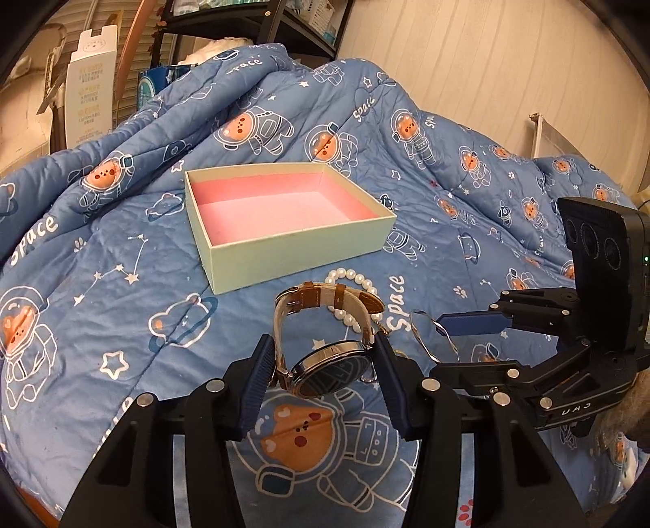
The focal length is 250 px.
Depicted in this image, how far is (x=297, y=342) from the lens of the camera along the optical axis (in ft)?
0.57

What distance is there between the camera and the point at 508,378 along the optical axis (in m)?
0.09

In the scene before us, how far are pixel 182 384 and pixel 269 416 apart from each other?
56 mm

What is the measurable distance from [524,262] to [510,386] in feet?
1.37

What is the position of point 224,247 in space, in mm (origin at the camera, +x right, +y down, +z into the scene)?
(-69, -18, 162)

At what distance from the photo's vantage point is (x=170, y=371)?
0.412 feet

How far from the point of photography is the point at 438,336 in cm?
21.1

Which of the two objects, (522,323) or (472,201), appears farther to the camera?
(472,201)

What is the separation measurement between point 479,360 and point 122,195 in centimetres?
44.4

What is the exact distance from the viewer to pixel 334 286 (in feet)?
0.46

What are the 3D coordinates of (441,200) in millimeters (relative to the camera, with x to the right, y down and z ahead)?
(255, -160, 482)

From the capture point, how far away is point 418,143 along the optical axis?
0.44m

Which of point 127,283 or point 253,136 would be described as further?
point 253,136

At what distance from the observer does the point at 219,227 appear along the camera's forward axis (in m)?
0.25

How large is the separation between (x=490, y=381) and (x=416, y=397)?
0.06 metres

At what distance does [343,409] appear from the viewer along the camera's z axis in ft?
0.46

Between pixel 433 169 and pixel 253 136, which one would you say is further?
pixel 433 169
